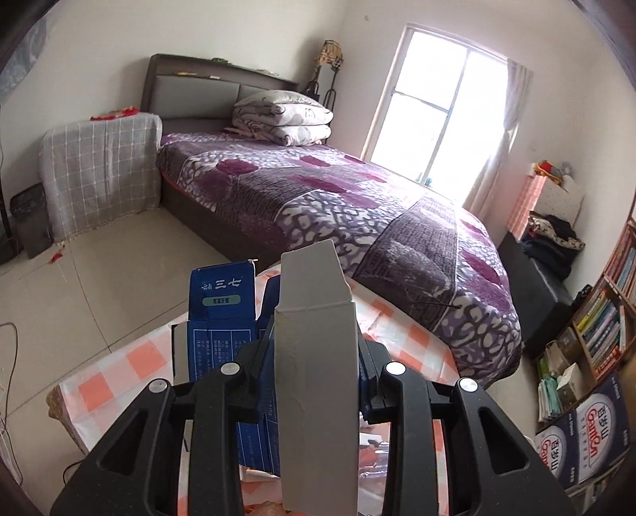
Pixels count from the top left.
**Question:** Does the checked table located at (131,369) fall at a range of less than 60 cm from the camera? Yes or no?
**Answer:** Yes

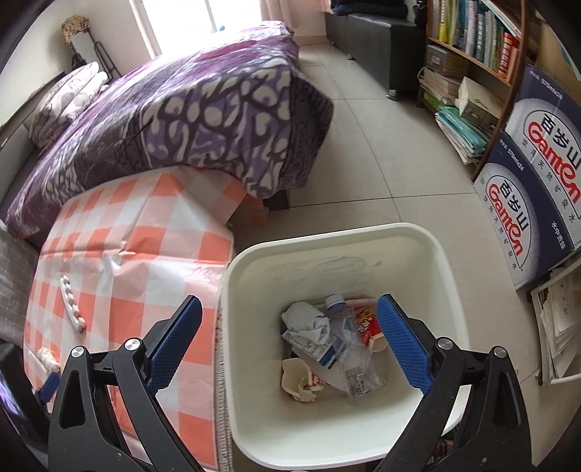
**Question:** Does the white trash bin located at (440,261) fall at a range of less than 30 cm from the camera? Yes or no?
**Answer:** Yes

